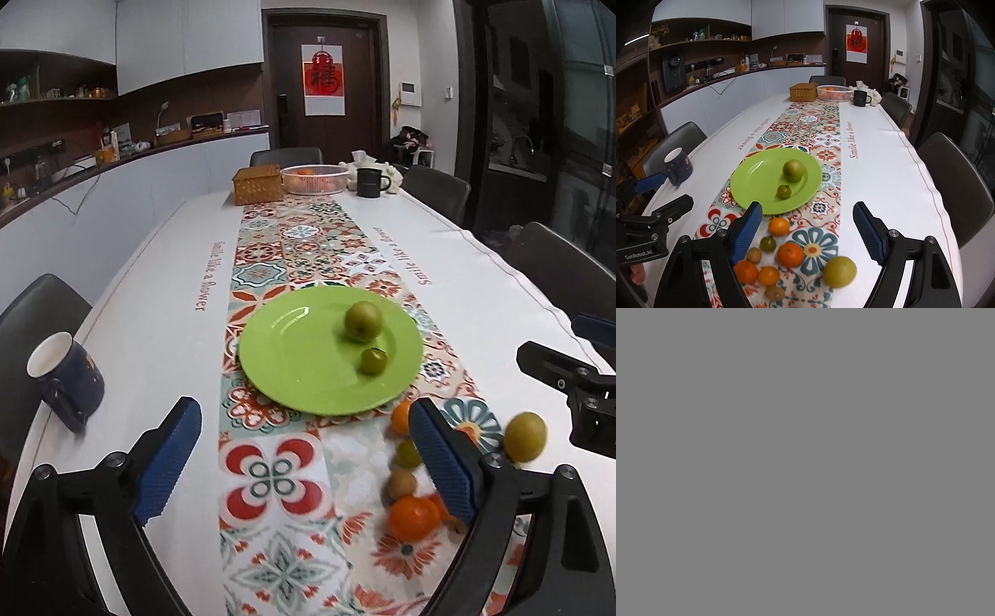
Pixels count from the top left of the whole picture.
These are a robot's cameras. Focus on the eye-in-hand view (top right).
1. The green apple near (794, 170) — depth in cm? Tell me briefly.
The z-distance from the camera to the green apple near (794, 170) is 32.3 centimeters.
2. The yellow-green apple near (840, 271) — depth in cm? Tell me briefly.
The z-distance from the camera to the yellow-green apple near (840, 271) is 14.9 centimeters.
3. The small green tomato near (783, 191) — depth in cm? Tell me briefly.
The z-distance from the camera to the small green tomato near (783, 191) is 28.7 centimeters.
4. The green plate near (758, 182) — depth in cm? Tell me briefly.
The z-distance from the camera to the green plate near (758, 182) is 34.0 centimeters.
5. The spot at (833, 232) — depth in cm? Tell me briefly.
The z-distance from the camera to the spot at (833, 232) is 24.2 centimeters.
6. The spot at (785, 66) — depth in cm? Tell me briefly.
The z-distance from the camera to the spot at (785, 66) is 168.9 centimeters.
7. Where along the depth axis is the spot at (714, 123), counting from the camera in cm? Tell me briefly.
The estimated depth of the spot at (714, 123) from the camera is 111.5 centimeters.
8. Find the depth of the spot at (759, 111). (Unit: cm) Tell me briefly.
The camera is separated from the spot at (759, 111) by 79.1 centimeters.
